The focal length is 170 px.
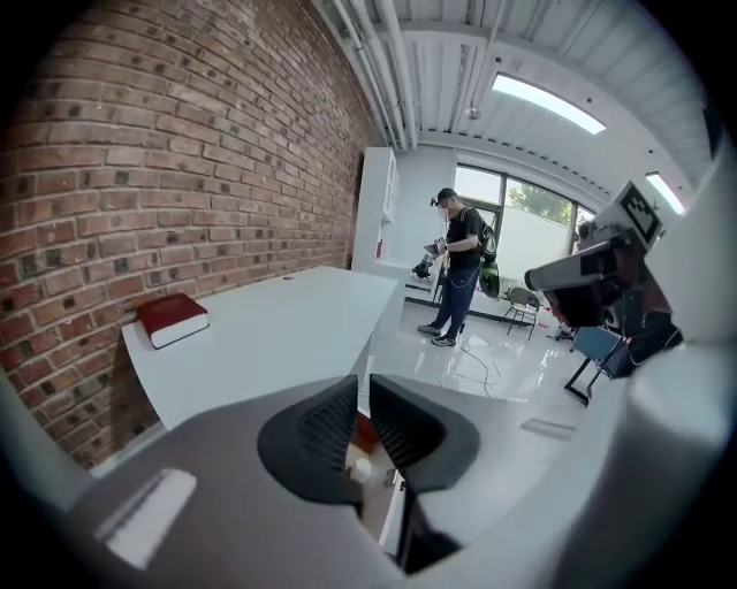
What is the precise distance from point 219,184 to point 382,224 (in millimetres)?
2018

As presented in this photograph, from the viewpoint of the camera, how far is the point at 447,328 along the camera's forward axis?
2233mm

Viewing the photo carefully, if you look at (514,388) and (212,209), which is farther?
(514,388)

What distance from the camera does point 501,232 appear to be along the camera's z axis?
8.762 feet

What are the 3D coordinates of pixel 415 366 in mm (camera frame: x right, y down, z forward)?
(461, 674, 1447)

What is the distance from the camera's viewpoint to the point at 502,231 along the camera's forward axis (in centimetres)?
265.9

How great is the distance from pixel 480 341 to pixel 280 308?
2.38 metres

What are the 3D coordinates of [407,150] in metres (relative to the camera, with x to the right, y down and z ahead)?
(0.739, -2.409, 2.425)

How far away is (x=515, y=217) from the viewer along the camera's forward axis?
2.53m

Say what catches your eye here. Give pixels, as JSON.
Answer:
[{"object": "ball", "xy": [361, 469]}]

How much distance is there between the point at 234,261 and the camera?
618 mm

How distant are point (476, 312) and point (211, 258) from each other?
11.618 feet

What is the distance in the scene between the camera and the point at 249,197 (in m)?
0.60

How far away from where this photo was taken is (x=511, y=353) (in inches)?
66.17

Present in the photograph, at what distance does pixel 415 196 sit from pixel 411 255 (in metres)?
1.04

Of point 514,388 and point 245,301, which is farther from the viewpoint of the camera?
point 514,388

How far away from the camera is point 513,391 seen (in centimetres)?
110.4
